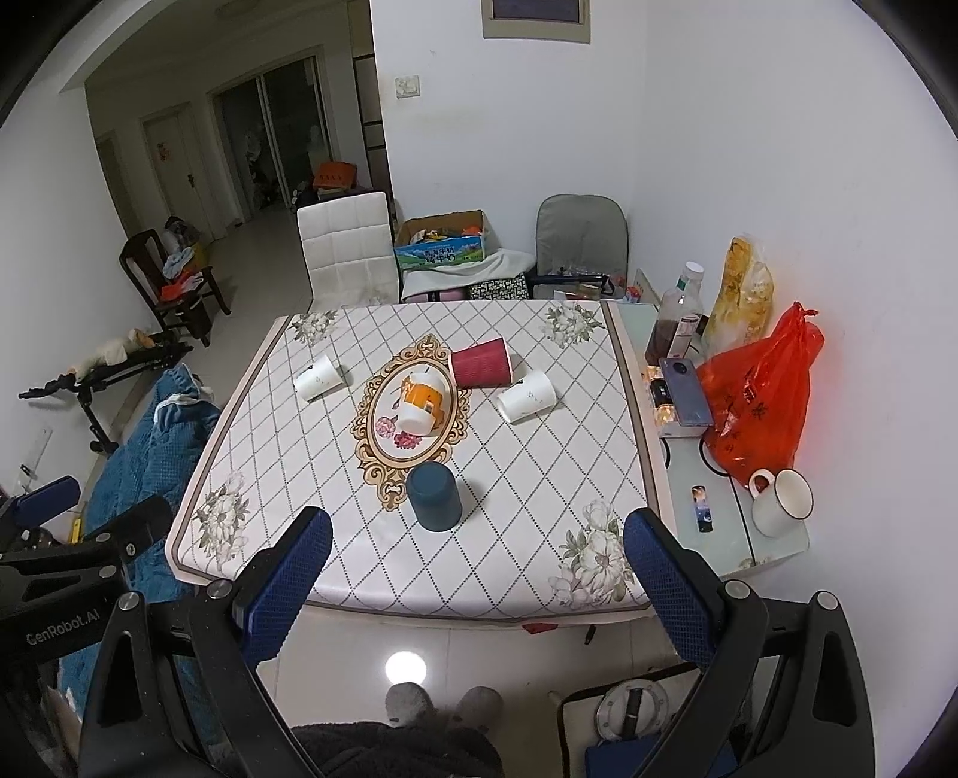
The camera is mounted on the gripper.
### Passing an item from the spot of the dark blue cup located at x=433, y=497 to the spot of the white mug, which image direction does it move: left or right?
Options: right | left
right

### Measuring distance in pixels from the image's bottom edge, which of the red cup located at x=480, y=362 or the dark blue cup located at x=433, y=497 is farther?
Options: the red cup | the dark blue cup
the red cup

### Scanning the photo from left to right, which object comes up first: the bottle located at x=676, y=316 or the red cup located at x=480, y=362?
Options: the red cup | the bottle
the red cup

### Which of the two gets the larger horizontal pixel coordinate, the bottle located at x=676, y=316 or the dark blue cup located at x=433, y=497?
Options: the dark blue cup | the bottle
the bottle

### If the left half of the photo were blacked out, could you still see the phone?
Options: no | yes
yes

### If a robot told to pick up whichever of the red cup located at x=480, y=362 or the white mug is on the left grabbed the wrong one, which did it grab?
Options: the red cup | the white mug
the white mug

